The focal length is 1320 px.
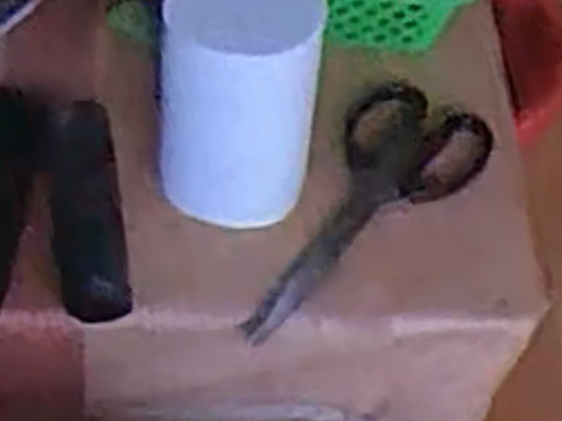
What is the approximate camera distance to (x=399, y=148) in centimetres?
74.2

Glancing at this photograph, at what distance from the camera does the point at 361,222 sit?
2.370 feet

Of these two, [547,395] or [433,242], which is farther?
[547,395]

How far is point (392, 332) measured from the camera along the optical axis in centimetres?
69.5

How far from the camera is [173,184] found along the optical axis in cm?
70.0

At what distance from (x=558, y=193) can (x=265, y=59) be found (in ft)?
2.588

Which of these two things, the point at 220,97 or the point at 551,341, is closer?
the point at 220,97

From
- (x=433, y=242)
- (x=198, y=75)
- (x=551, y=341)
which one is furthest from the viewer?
(x=551, y=341)

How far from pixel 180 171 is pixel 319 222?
0.086 m

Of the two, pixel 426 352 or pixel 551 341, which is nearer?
pixel 426 352

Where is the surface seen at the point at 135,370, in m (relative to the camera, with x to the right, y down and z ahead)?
(-0.078, 0.086, 0.706)

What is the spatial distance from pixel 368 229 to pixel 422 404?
102 millimetres

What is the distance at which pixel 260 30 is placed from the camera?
628 millimetres

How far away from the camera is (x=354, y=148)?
2.411 ft

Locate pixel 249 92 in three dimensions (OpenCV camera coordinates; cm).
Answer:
(-1.5, -5.7, 64.5)

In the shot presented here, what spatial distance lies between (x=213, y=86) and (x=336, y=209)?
0.120 m

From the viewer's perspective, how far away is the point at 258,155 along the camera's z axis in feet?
2.199

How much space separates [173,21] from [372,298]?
0.583 ft

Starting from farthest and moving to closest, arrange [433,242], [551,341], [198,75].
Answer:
[551,341], [433,242], [198,75]

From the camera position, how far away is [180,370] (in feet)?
2.328

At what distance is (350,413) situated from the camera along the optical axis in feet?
2.426

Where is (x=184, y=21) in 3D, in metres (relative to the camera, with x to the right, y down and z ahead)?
(-0.047, -0.092, 0.644)

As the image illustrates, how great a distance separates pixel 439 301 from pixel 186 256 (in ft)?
0.469
